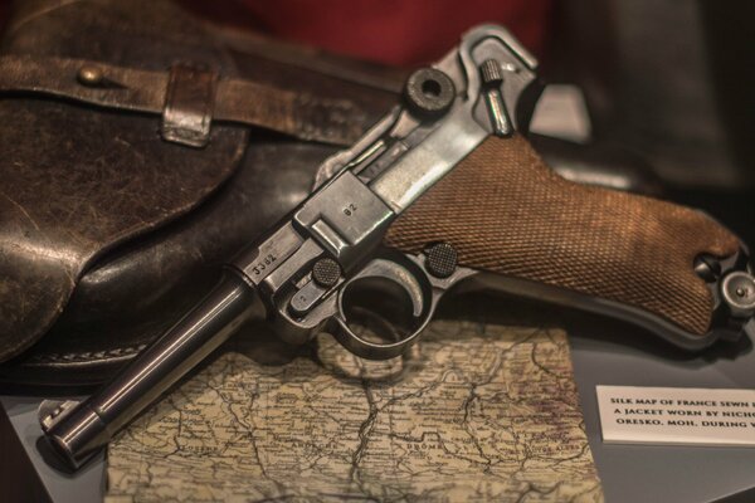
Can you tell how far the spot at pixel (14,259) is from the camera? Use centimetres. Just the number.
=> 47.2
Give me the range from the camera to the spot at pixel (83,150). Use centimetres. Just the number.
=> 50.3
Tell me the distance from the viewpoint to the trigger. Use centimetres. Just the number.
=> 50.1
